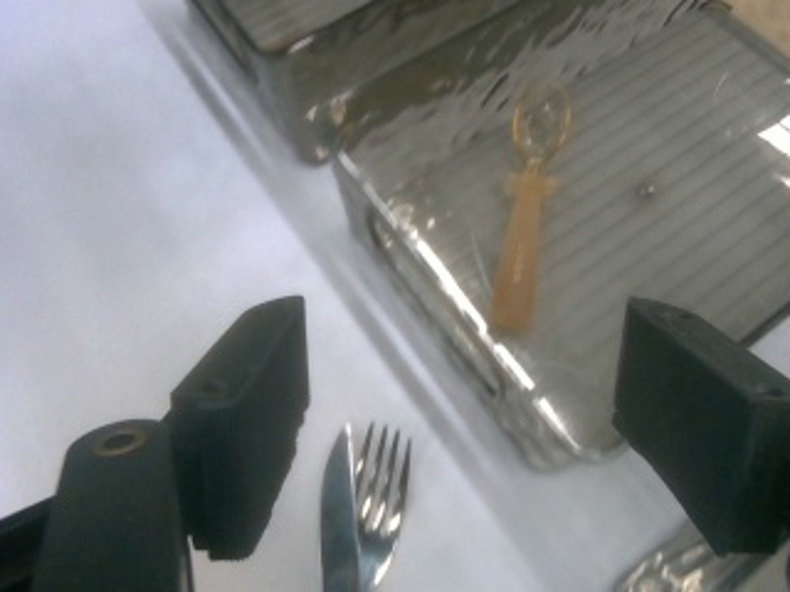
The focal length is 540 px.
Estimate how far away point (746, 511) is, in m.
0.071
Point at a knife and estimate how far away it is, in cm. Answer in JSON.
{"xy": [336, 489], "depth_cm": 21.3}
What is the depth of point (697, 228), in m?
0.256
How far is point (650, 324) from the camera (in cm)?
8.9
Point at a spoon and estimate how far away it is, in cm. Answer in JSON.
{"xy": [544, 107], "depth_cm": 28.0}
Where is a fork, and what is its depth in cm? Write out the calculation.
Location: (381, 474)
Edges: (356, 506), (402, 512)
Apparent size = √((402 − 356)² + (512 − 506)²) = 46 px
Actual size ≈ 1.9 cm
Depth = focal length × actual size / apparent size = 540 × 1.9 / 46 = 22.3 cm
